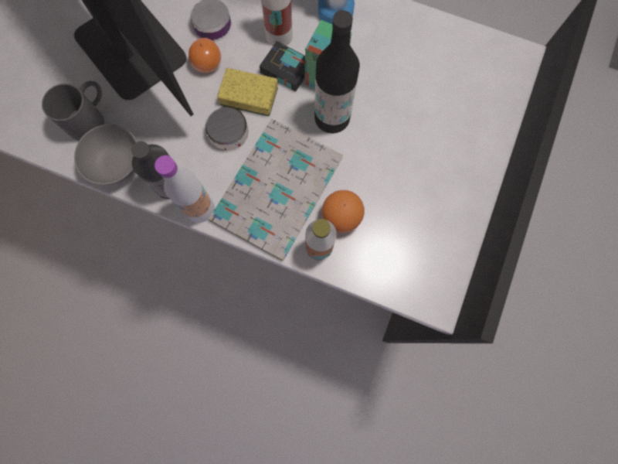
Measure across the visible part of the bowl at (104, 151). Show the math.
Real size ≈ 11.9 cm
Edges: (101, 184), (108, 125)
Size in the image = √((108 - 101)² + (184 - 125)²) = 59 px
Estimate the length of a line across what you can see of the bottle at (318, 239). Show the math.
Real size ≈ 5.0 cm
Edges: (305, 239), (334, 239)
Size in the image = 334 - 305 = 29 px
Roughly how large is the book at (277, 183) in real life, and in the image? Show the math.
Real size ≈ 24.7 cm
Edges: (246, 239), (305, 135)
Size in the image = √((305 - 246)² + (239 - 135)²) = 120 px
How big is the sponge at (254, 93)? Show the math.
Real size ≈ 11.6 cm
Edges: (220, 85), (274, 98)
Size in the image = √((274 - 220)² + (98 - 85)²) = 56 px
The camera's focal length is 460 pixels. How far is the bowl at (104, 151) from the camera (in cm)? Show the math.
Depth = focal length × real size / size in the image = 460 × 11.9 / 59 = 92.8 cm
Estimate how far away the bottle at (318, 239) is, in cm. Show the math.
Depth = focal length × real size / size in the image = 460 × 5.0 / 29 = 79.3 cm
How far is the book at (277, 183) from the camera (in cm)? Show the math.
Depth = focal length × real size / size in the image = 460 × 24.7 / 120 = 94.7 cm
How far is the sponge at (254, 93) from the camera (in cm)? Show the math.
Depth = focal length × real size / size in the image = 460 × 11.6 / 56 = 95.3 cm
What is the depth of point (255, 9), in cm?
102.7
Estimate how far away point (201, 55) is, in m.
0.93
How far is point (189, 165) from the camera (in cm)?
93.8
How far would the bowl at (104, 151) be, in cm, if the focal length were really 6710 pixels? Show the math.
Depth = focal length × real size / size in the image = 6710 × 11.9 / 59 = 1353.4 cm
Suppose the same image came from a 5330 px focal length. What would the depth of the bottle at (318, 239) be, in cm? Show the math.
Depth = focal length × real size / size in the image = 5330 × 5.0 / 29 = 919.0 cm
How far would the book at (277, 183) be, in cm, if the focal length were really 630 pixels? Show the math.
Depth = focal length × real size / size in the image = 630 × 24.7 / 120 = 129.7 cm
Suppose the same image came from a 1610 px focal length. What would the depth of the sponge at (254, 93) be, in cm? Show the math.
Depth = focal length × real size / size in the image = 1610 × 11.6 / 56 = 333.5 cm
